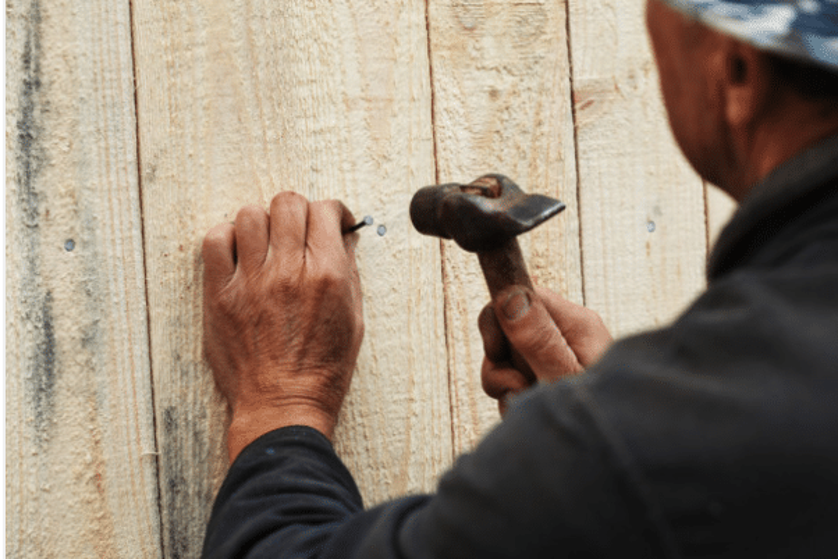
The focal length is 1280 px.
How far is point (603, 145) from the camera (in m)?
0.903
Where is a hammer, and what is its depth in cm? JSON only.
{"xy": [486, 227], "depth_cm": 74.2}
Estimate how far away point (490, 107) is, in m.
0.875
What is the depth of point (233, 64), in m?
0.820
